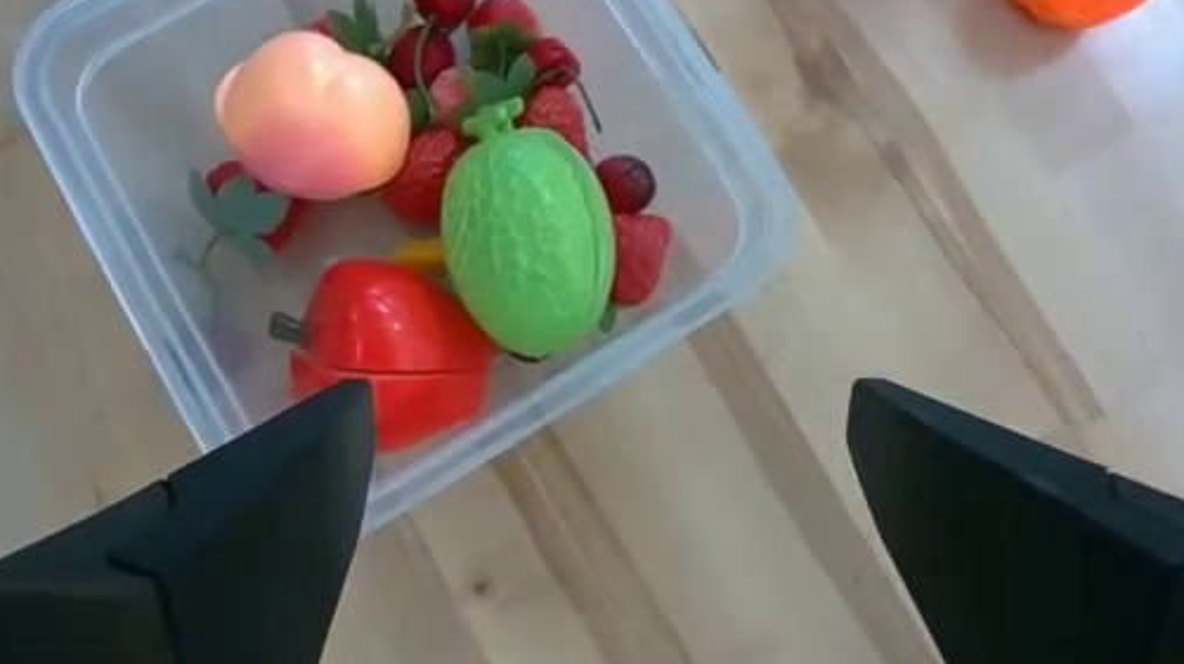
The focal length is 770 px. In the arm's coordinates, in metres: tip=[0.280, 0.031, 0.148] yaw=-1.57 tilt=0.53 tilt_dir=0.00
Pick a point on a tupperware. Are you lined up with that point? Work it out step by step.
Tupperware: at (88, 74)
Spot straight below the gripper: (593, 412)
Gap right in the image: about -0.150 m
Gap up in the image: about 0.097 m
Image right, in the arm's axes = (cos(yaw), sin(yaw)) = (cos(-1.57), sin(-1.57)) = (0.001, -1.000)
Image up, in the arm's axes = (-sin(yaw), cos(yaw)) = (1.000, 0.001)
Move = gap right * image right + gap up * image up = -0.150 * (0.001, -1.000) + 0.097 * (1.000, 0.001) = (0.097, 0.150) m
Target = tip + move = (0.280, 0.031) + (0.097, 0.150) = (0.377, 0.181) m
Length of the move = sqrt(0.097^2 + 0.150^2) = 0.179 m
Lined up (within 0.02 m)? 0.179 >= 0.02, so no
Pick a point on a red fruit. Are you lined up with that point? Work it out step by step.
Red fruit: at (646, 232)
Spot straight below the gripper: (593, 412)
Gap right in the image: about 0.016 m
Gap up in the image: about 0.058 m
Image right, in the arm's axes = (cos(yaw), sin(yaw)) = (cos(-1.57), sin(-1.57)) = (0.001, -1.000)
Image up, in the arm's axes = (-sin(yaw), cos(yaw)) = (1.000, 0.001)
Move = gap right * image right + gap up * image up = 0.016 * (0.001, -1.000) + 0.058 * (1.000, 0.001) = (0.058, -0.016) m
Target = tip + move = (0.280, 0.031) + (0.058, -0.016) = (0.338, 0.015) m
Length of the move = sqrt(0.058^2 + (-0.016)^2) = 0.060 m
Lined up (within 0.02 m)? 0.060 >= 0.02, so no
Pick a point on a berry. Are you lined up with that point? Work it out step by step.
Berry: at (625, 176)
Spot straight below the gripper: (593, 412)
Gap right in the image: about 0.010 m
Gap up in the image: about 0.077 m
Image right, in the arm's axes = (cos(yaw), sin(yaw)) = (cos(-1.57), sin(-1.57)) = (0.001, -1.000)
Image up, in the arm's axes = (-sin(yaw), cos(yaw)) = (1.000, 0.001)
Move = gap right * image right + gap up * image up = 0.010 * (0.001, -1.000) + 0.077 * (1.000, 0.001) = (0.077, -0.010) m
Target = tip + move = (0.280, 0.031) + (0.077, -0.010) = (0.357, 0.021) m
Length of the move = sqrt(0.077^2 + (-0.010)^2) = 0.078 m
Lined up (within 0.02 m)? 0.078 >= 0.02, so no
